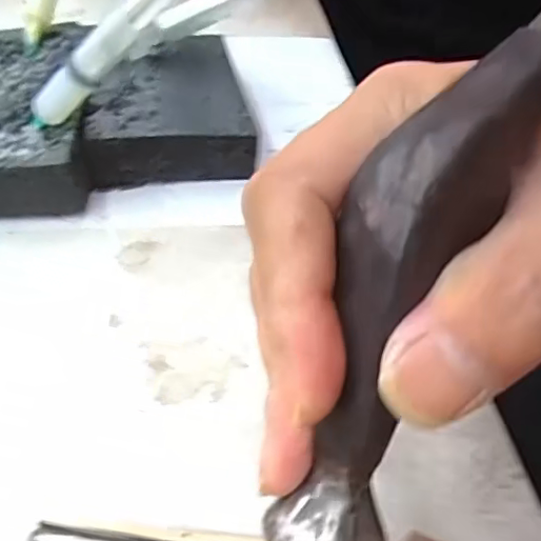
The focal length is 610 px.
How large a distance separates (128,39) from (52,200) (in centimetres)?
9.2

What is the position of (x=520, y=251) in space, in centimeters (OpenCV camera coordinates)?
(4.7, -0.4, 11.5)

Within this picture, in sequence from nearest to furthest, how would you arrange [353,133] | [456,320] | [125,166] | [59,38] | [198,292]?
[456,320]
[353,133]
[198,292]
[125,166]
[59,38]

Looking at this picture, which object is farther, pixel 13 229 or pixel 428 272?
pixel 13 229

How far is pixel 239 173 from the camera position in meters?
0.33

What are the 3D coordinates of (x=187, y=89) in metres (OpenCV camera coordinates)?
(-0.045, -0.099, 0.330)

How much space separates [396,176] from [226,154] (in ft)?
0.68

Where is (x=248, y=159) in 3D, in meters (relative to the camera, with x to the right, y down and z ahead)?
(-0.012, -0.059, 0.322)

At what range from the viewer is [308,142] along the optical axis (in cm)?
13.5

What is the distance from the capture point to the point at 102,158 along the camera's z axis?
30.8 centimetres

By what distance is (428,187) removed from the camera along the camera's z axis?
115 mm

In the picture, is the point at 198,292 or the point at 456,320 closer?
the point at 456,320

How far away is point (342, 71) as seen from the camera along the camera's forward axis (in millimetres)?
399

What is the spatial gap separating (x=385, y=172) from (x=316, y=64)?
0.31 metres

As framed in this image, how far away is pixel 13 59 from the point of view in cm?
34.8

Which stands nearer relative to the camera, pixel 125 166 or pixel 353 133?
pixel 353 133

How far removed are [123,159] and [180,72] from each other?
0.218 feet

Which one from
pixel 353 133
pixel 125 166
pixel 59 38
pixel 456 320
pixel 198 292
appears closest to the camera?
pixel 456 320

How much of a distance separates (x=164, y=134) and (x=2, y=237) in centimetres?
9.7

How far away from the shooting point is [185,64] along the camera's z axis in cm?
34.5

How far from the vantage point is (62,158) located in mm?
284

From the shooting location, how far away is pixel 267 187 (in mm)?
130

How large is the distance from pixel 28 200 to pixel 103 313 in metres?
0.07
